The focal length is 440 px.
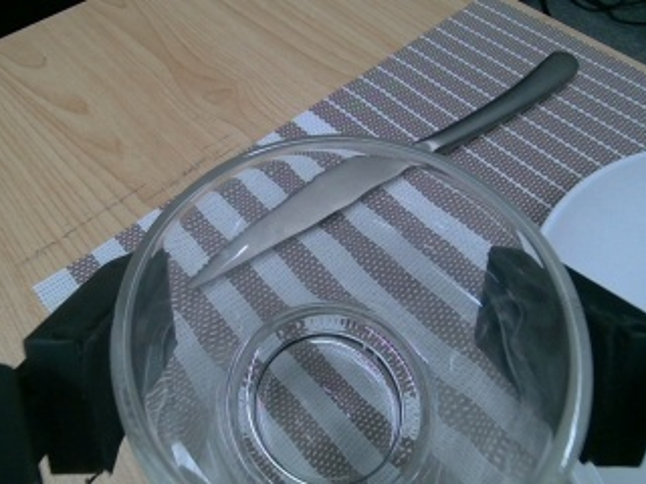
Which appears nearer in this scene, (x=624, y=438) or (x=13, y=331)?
(x=624, y=438)

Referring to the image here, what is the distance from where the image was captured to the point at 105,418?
0.065m

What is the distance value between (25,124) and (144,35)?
8.6 cm

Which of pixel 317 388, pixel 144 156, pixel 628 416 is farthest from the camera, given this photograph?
pixel 144 156

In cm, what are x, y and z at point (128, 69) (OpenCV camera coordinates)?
(-10.8, -9.5, 23.4)

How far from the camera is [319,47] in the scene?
0.249 m

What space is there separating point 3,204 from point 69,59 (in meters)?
0.099

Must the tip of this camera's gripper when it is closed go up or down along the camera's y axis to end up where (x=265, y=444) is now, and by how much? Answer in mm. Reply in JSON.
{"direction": "down", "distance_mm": 58}

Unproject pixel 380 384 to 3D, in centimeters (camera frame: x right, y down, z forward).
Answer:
(2.0, 5.0, 15.4)

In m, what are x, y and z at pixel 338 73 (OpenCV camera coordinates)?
(0.008, -0.091, 0.238)

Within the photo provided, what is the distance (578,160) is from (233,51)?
0.187m

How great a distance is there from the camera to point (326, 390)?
0.506ft

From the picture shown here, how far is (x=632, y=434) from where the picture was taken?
0.069 m

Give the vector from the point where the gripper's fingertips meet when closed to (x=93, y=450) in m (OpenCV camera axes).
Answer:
(-0.034, 0.025, -0.050)

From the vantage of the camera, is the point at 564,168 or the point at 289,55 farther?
the point at 289,55

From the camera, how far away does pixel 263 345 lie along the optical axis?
0.524ft

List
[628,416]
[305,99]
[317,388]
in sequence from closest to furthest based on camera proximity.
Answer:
[628,416] → [317,388] → [305,99]

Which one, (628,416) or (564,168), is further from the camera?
(564,168)

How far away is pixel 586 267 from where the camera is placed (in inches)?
6.96

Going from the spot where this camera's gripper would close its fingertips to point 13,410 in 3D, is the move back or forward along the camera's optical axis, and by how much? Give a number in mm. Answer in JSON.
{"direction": "back", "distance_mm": 61}

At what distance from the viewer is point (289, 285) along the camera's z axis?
17.1 cm

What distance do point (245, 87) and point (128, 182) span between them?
81mm

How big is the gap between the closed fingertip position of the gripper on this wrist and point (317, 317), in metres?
0.058

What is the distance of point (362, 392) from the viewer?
0.502 feet

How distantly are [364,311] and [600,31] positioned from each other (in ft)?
5.234

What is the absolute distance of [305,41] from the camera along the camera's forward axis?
0.823ft

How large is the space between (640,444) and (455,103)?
0.192 meters
